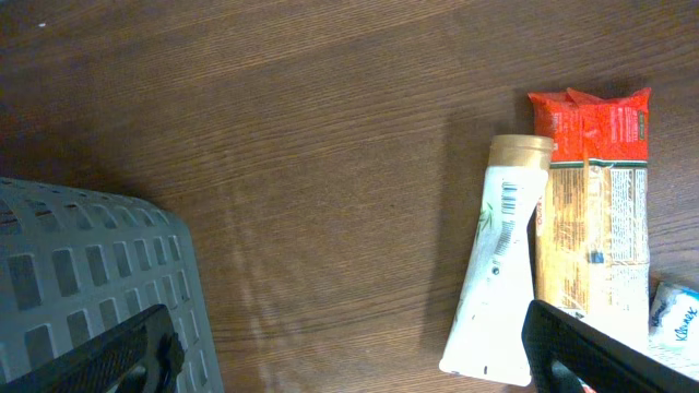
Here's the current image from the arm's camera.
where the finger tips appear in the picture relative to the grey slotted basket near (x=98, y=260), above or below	below
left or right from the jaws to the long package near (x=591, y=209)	right
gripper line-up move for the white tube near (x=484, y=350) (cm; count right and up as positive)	+11.7, -18.4
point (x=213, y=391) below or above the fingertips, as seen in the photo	below
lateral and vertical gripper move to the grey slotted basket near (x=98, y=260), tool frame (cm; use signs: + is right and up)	-15.8, -6.1
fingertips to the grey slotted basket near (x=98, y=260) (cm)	20.2
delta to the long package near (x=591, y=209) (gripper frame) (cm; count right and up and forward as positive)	+19.6, -6.3, +18.3
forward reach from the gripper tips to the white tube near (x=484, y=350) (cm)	14.7
